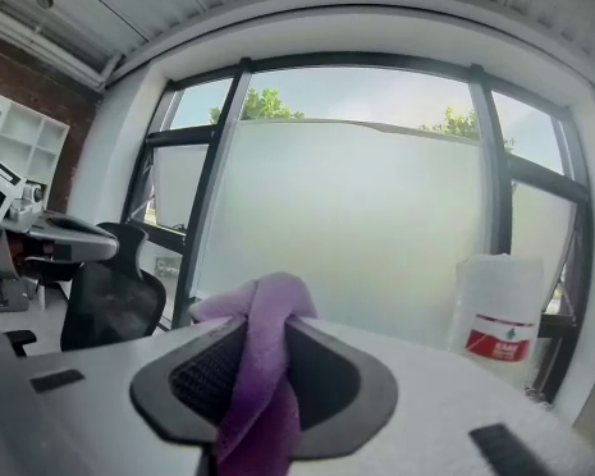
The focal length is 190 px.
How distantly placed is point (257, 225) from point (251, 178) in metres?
0.312

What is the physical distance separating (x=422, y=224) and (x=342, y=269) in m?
0.476

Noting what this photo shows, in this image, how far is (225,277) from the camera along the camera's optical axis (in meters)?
1.161

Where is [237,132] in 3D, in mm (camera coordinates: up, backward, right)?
(753, -1203, -412)

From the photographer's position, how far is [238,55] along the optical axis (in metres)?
1.096

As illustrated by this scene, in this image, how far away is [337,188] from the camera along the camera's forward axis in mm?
1037

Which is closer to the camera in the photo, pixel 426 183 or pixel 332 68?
pixel 426 183

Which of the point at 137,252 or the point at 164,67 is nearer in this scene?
the point at 137,252

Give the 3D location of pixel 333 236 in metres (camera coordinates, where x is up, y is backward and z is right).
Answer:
(0.009, -1.031, 0.191)

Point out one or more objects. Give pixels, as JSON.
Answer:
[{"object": "purple cloth", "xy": [261, 393]}]

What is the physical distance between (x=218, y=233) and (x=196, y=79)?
1514 mm

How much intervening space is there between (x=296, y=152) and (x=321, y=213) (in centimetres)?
40.2

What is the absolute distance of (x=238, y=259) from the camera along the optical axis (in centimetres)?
114.9

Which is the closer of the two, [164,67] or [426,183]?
[426,183]

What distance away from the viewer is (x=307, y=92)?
112.1cm

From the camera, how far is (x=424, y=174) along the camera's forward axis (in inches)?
36.82

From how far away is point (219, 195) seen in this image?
1.207 metres

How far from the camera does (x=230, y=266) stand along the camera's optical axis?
115.8 cm
